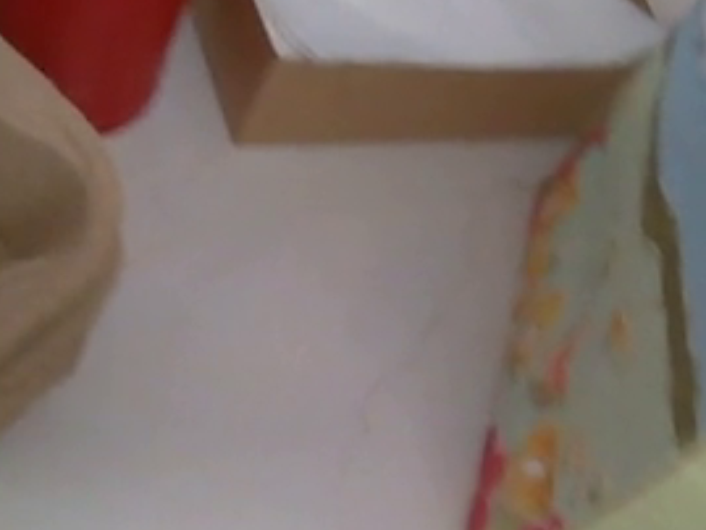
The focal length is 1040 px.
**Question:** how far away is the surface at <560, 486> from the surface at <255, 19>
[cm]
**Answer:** about 21.4 cm

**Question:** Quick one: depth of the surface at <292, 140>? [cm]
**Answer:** about 45.3 cm

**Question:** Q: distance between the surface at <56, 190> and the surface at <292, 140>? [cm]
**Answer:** about 18.1 cm

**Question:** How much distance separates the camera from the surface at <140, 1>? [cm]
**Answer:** about 36.5 cm

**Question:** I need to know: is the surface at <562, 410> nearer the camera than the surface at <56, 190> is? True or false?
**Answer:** false

